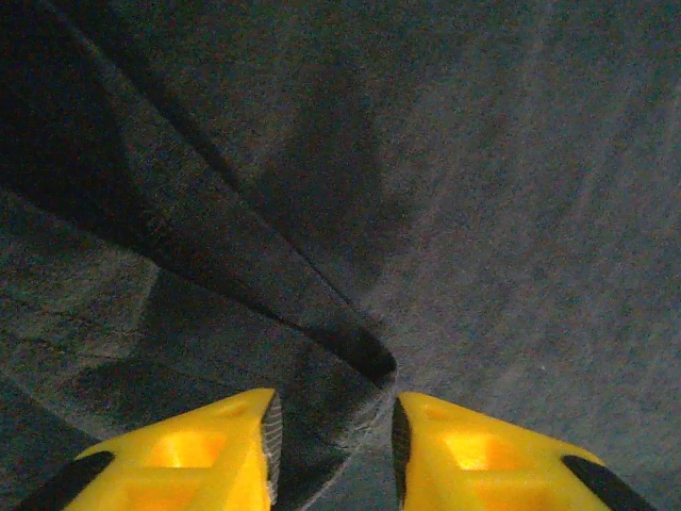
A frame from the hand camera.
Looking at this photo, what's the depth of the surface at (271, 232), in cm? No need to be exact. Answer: ~11 centimetres
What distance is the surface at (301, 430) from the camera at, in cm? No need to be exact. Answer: ~13 centimetres
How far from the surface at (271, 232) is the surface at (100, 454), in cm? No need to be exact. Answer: ~6 centimetres
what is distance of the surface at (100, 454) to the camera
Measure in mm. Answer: ~63 millimetres
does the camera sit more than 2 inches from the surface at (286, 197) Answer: yes
